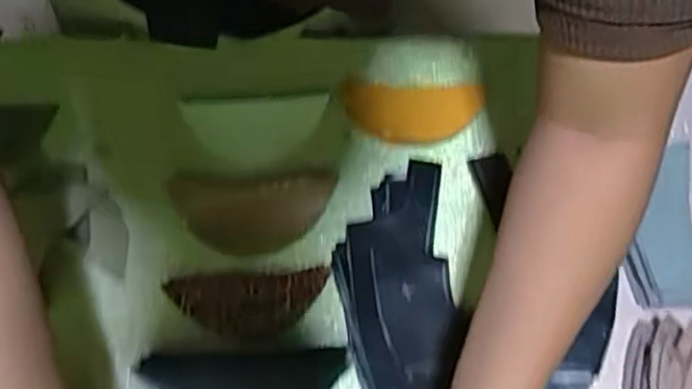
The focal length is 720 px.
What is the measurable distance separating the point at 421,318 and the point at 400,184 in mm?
106

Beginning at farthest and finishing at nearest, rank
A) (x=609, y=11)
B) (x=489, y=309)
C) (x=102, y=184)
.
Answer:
(x=102, y=184) → (x=489, y=309) → (x=609, y=11)

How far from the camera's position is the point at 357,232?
1.776ft

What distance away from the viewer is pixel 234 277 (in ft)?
1.75

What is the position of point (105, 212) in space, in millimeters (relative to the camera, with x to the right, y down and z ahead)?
(-190, 14, 566)

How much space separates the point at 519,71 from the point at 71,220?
14.45 inches

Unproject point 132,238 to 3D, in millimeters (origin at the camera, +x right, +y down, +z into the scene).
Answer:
(-163, 33, 547)

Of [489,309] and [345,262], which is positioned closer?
[489,309]

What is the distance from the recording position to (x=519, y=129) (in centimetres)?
56.5

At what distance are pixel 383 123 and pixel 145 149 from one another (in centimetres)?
18.6

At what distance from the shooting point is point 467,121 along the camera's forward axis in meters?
0.57

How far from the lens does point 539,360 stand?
0.35 meters

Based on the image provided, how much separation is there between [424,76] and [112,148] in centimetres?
25.3

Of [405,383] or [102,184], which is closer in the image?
[405,383]

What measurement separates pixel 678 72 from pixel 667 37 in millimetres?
33

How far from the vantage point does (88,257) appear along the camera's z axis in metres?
0.55

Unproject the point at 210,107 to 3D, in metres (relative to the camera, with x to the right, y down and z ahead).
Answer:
(-0.106, -0.068, 0.559)

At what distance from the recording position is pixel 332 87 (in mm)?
573

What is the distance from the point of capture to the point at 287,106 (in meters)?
0.56

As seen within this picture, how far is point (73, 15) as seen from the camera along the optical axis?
581mm

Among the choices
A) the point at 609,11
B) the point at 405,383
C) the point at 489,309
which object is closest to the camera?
the point at 609,11

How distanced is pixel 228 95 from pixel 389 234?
0.17 metres

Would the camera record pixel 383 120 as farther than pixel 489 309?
Yes
